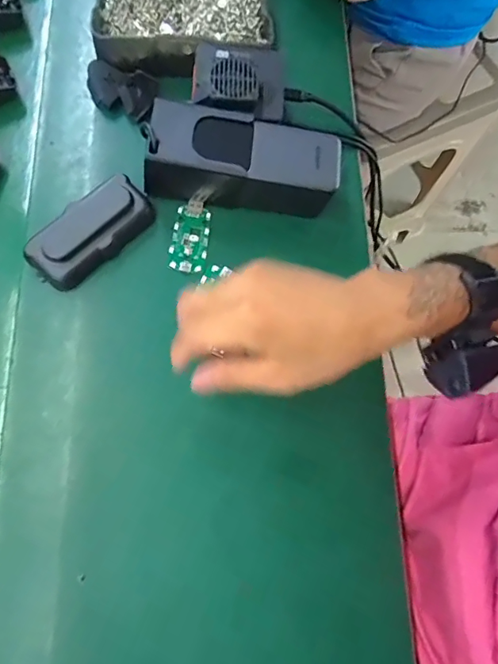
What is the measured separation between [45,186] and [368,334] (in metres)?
0.32

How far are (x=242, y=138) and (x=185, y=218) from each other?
0.08 m

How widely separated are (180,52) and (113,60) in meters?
0.06

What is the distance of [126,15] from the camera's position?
0.40 meters

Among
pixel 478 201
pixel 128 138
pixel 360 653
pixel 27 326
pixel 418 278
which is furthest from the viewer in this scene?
pixel 478 201

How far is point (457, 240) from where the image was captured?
1242 millimetres

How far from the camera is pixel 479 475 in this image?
43.8 centimetres

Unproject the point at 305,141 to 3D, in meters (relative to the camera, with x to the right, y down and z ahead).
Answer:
(0.045, -0.156, 0.365)

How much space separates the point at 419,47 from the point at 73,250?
0.50 metres

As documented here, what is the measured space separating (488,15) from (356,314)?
51.1cm

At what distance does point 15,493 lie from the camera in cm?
32.3

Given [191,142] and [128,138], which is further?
[128,138]

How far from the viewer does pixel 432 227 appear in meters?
1.24

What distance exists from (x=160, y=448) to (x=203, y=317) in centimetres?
19.4

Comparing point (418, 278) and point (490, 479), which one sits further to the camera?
point (490, 479)

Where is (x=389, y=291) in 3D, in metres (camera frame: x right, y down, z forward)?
(0.087, -0.026, 0.291)

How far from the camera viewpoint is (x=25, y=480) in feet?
1.07

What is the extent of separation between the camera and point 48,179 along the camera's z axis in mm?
396

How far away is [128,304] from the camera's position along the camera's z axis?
36.6 centimetres

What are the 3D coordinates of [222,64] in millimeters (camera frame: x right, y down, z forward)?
(-22, -221, 359)

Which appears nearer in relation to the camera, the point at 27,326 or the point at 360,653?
the point at 27,326

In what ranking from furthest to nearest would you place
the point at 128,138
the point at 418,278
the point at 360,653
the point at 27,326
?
the point at 360,653 → the point at 128,138 → the point at 27,326 → the point at 418,278

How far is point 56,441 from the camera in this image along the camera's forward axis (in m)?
0.34
